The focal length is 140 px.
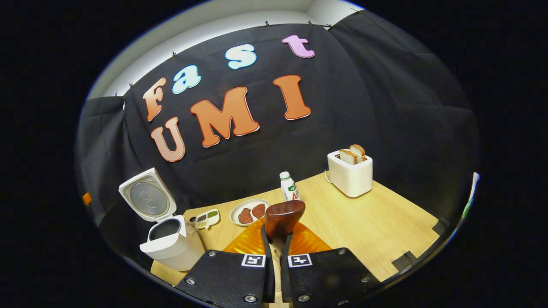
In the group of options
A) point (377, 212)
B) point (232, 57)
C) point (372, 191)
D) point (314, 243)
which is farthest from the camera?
point (232, 57)

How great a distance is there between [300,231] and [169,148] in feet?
3.333

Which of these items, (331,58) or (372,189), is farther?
(331,58)

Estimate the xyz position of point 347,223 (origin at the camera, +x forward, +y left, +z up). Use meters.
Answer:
(0.356, -0.232, -0.249)

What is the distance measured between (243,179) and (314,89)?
777 mm

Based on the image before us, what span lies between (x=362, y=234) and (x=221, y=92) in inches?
38.87

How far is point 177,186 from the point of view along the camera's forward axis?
0.860 meters

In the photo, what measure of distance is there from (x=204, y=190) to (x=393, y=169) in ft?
4.483

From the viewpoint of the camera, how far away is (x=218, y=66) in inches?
24.40

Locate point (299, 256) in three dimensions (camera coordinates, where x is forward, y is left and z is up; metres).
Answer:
(0.064, -0.014, -0.072)

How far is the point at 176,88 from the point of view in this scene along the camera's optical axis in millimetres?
613

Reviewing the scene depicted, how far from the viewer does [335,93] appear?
2.406 feet

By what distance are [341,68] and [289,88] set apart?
45.2cm

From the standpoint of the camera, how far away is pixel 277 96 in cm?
72.1

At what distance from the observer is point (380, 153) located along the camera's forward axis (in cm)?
81.4

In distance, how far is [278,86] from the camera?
70.4 centimetres

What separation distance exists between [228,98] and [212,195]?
74.0 cm

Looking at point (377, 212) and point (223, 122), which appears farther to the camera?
point (223, 122)

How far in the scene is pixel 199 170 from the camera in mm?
810

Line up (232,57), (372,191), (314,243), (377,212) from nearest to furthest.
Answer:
(314,243), (377,212), (372,191), (232,57)

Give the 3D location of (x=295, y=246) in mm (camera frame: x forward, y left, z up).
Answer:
(81, -14, -77)

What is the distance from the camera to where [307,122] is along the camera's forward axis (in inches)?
30.53
